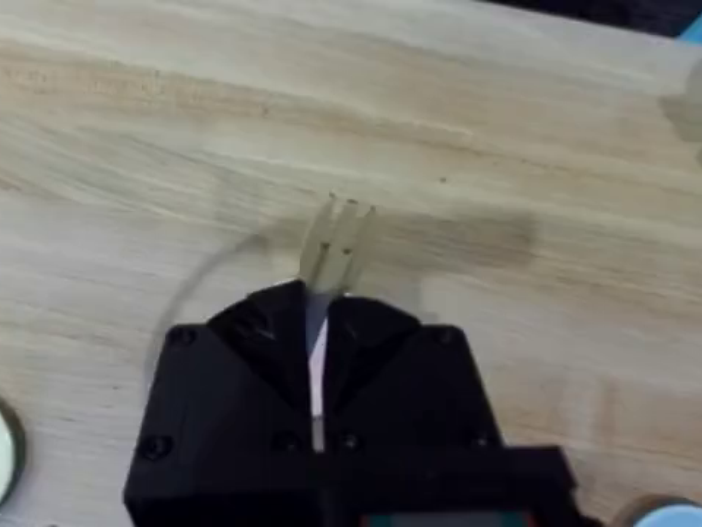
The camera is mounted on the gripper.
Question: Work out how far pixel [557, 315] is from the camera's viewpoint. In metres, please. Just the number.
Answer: 0.337

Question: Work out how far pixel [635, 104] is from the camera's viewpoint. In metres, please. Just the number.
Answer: 0.357

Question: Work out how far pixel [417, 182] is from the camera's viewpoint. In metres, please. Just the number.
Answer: 0.335

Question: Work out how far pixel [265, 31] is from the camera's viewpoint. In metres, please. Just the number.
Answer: 0.332

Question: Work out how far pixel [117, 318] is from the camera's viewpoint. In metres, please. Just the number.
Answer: 0.305

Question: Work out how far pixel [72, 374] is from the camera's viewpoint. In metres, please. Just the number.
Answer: 0.299

